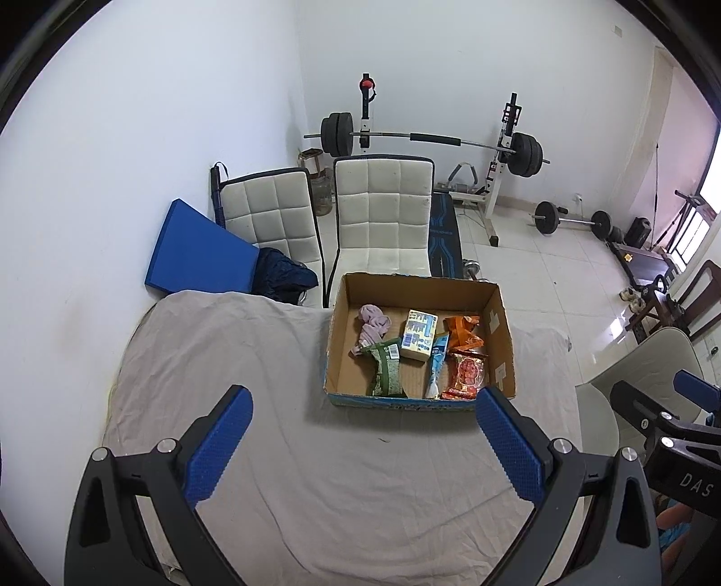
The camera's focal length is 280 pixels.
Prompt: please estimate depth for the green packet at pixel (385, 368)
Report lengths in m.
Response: 0.481m.

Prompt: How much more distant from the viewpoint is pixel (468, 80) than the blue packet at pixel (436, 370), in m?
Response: 0.785m.

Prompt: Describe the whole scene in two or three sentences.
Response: An open cardboard box holding packets, a small carton and a bunched cloth sits on a surface covered with a pale grey cloth. Behind it are two white padded chairs, and further back a barbell rests on a rack in a white-walled room with a shiny tiled floor. Black gripper arms with blue pads reach in from the bottom of the view.

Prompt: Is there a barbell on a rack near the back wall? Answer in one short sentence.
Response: Yes, a barbell rests on a rack near the back wall.

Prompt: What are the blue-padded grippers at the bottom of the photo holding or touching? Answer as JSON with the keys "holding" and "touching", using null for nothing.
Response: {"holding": null, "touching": null}

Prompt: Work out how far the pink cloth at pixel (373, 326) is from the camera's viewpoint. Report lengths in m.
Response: 0.542m.

